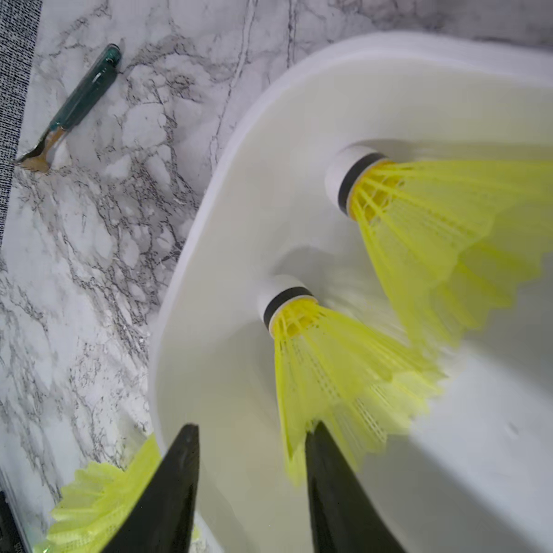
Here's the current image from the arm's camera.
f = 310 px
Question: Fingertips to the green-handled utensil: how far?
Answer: 31.4 centimeters

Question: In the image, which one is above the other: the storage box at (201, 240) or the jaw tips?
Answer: the storage box at (201, 240)

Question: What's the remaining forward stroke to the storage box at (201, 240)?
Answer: 5.2 centimeters

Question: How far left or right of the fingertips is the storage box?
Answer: left by 2.0 centimeters

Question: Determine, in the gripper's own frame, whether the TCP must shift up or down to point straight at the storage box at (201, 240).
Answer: up

